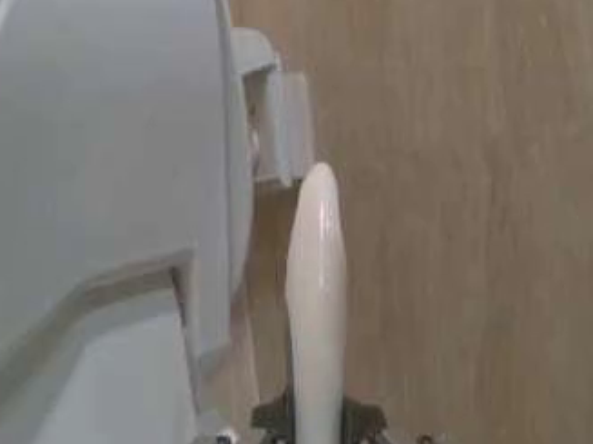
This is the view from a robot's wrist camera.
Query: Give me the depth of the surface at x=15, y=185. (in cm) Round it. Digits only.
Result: 22
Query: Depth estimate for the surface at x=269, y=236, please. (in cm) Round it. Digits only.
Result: 67
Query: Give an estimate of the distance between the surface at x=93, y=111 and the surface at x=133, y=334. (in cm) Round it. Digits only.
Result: 8
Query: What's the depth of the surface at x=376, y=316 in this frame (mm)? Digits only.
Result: 609
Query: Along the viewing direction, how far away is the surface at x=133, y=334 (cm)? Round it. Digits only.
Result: 27
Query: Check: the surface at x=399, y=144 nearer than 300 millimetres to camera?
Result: no
